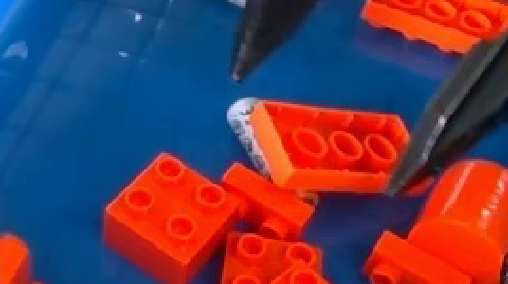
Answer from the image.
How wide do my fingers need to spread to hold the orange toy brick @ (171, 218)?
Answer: 3.3 cm
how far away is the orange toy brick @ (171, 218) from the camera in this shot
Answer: 22.2 cm
